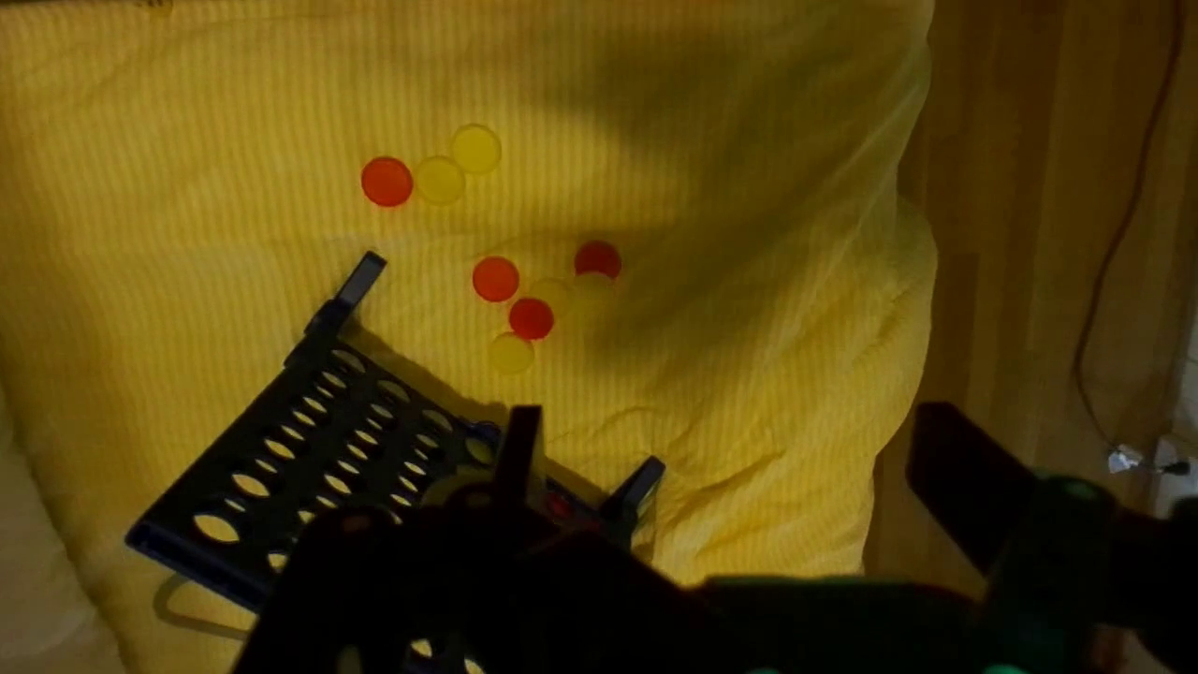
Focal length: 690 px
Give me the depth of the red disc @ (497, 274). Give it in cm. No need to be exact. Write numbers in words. forty-eight centimetres
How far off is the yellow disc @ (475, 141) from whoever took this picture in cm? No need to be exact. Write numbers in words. forty-five centimetres
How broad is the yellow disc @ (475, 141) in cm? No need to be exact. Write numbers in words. three centimetres
